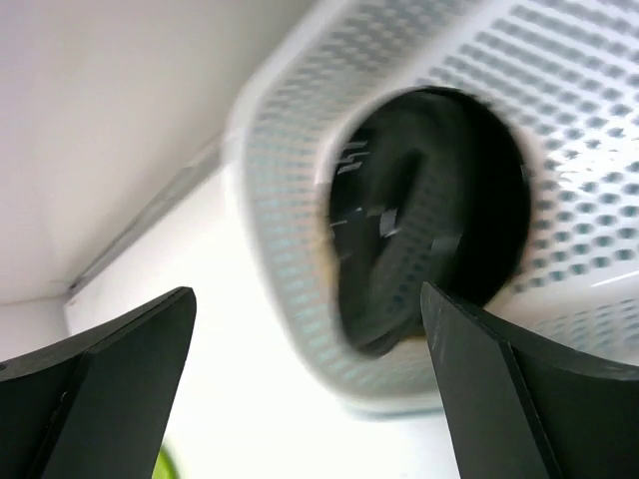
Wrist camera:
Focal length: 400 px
Give me the range from the camera to the glossy black plate at (429,220). [cm]
24.6
Along the viewing direction, how far away is the white perforated plastic bin at (290,200)? [cm]
32.7
Depth of pixel (211,201) minus depth of pixel (517,35)? [cm]
22.7
quick q: pixel (377,353) under 40 cm from the cam?
Yep.
Which one is closer up, pixel (70,48) or pixel (48,456)?
pixel (48,456)
45 cm: is pixel (363,242) farther than that from the camera?
Nope.
Find the depth of pixel (129,35). [cm]
29.5
